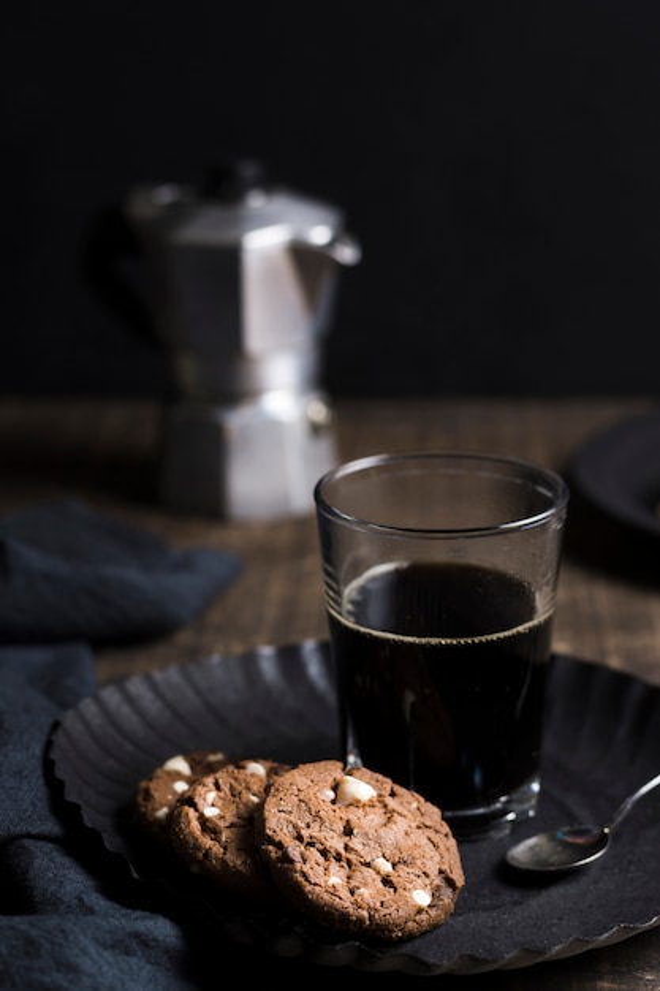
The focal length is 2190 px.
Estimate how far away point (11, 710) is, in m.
0.69
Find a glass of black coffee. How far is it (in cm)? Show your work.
Pixel: (445, 622)
Edges: (429, 451), (464, 835)
Apparent size = sqrt((464 - 429)**2 + (835 - 451)**2) = 386 px
True size ~ 11.3 cm
Depth = focal length * true size / apparent size = 2190 * 11.3 / 386 = 64.1 cm
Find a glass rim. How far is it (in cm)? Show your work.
Pixel: (447, 456)
Edges: (314, 491), (567, 494)
Apparent size = sqrt((567 - 314)**2 + (494 - 491)**2) = 253 px
True size ~ 7.6 cm
Depth = focal length * true size / apparent size = 2190 * 7.6 / 253 = 65.8 cm
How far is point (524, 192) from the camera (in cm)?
110.0
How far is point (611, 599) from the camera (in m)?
0.84
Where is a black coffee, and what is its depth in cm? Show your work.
Pixel: (443, 678)
Edges: (402, 564), (485, 804)
Apparent size = sqrt((485 - 402)**2 + (804 - 564)**2) = 254 px
True size ~ 7.4 cm
Depth = focal length * true size / apparent size = 2190 * 7.4 / 254 = 63.8 cm
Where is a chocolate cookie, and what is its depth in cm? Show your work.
Pixel: (358, 850)
Edges: (266, 798), (455, 904)
Apparent size = sqrt((455 - 266)**2 + (904 - 798)**2) = 217 px
True size ~ 5.8 cm
Depth = focal length * true size / apparent size = 2190 * 5.8 / 217 = 58.5 cm
